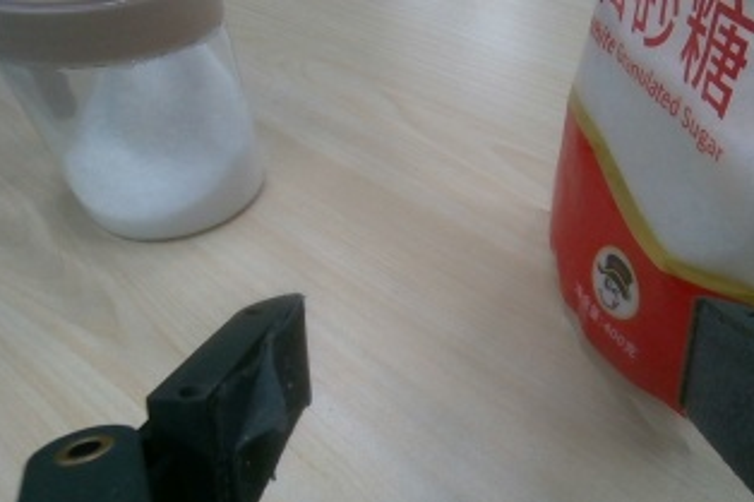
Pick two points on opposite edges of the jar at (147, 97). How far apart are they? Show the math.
True span ≈ 7.4 cm
Opposite edges: (36, 127), (236, 75)
Apparent span = sqrt((236 - 36)^2 + (127 - 75)^2) = 207 px
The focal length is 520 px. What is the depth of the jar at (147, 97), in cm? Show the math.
Depth = focal length * true span / apparent span = 520 * 7.4 / 207 = 18.6 cm
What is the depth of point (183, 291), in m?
0.205
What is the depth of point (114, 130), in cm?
18.5
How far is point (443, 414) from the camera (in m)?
0.169
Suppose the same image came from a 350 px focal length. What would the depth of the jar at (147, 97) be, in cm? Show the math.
Depth = focal length * true span / apparent span = 350 * 7.4 / 207 = 12.5 cm
